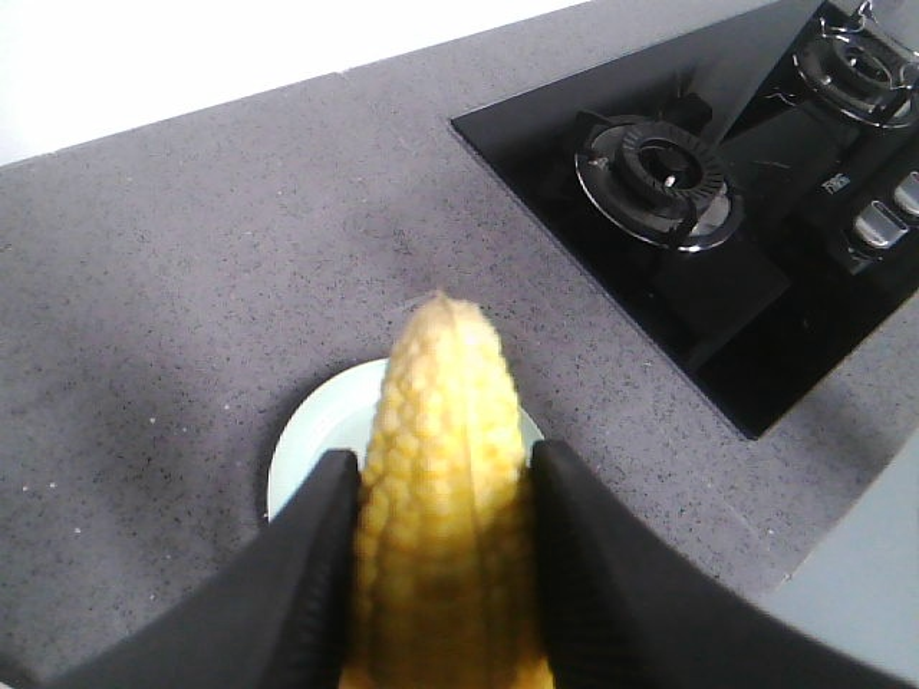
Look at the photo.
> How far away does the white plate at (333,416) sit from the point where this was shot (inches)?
roughly 18.3 inches
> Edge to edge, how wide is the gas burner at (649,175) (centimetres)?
roughly 17.0 centimetres
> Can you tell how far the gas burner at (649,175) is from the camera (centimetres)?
roughly 66.0 centimetres
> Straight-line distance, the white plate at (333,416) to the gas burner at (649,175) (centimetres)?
roughly 38.2 centimetres
